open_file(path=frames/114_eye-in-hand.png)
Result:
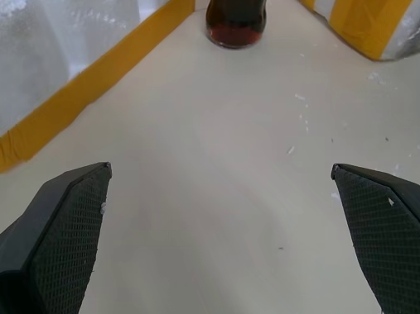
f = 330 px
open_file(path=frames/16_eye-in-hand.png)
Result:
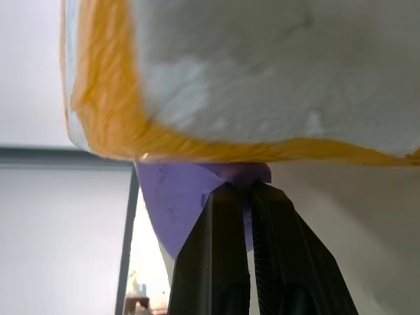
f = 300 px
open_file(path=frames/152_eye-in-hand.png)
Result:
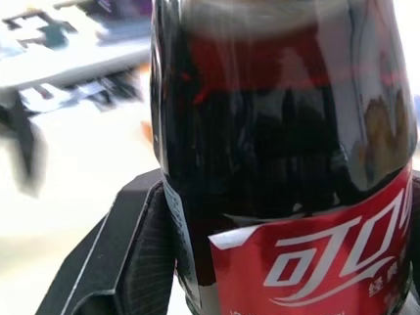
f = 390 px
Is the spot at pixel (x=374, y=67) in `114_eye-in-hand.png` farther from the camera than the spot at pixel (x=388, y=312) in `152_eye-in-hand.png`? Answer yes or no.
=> Yes.
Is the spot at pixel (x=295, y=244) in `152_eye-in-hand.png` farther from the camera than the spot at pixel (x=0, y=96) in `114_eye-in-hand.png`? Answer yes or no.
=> No.
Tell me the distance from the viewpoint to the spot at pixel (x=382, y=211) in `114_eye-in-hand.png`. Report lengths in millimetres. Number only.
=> 80
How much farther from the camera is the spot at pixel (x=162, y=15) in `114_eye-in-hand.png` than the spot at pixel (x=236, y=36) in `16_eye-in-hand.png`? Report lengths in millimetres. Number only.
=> 209
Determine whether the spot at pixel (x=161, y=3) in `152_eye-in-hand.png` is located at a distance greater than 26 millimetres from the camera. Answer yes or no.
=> Yes.
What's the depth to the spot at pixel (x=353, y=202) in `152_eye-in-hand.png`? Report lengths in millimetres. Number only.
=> 59
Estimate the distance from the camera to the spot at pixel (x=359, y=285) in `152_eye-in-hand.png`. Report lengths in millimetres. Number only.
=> 66
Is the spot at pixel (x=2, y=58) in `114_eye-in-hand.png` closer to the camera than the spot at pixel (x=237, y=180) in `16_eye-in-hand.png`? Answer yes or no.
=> No.
